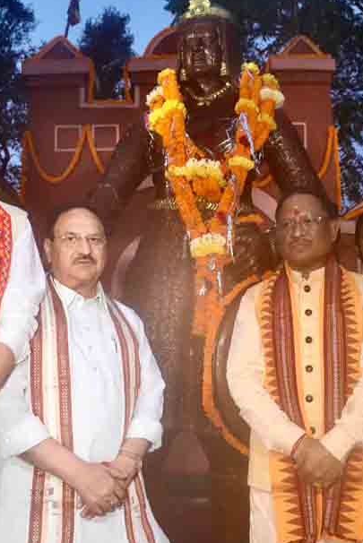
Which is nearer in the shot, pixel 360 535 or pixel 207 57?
pixel 360 535

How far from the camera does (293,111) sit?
875cm

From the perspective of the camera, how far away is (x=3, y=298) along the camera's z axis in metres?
2.32

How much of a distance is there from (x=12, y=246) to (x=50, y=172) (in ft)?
22.5

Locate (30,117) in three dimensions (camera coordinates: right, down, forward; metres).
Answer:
(-2.20, -2.23, 9.42)

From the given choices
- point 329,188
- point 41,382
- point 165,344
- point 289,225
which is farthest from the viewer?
point 329,188

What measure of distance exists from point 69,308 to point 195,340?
960 mm

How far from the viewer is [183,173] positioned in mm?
3214

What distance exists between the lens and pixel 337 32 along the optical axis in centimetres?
1679

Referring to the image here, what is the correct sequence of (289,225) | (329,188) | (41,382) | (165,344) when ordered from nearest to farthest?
(41,382), (289,225), (165,344), (329,188)

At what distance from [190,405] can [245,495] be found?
0.52 meters

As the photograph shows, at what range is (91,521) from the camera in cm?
215

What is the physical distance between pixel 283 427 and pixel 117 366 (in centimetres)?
65

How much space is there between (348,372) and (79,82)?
7.62m

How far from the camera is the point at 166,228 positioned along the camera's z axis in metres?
3.43

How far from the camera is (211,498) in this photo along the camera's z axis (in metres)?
3.27

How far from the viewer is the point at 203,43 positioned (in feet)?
11.0

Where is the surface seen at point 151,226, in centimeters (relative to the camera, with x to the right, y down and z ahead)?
(-16, -24, 350)

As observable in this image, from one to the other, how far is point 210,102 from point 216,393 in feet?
4.93

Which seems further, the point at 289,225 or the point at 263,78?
the point at 263,78

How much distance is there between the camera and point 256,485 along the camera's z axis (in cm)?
257

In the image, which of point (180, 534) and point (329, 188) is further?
point (329, 188)

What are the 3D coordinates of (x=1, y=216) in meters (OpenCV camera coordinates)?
(-0.69, -0.21, 2.48)
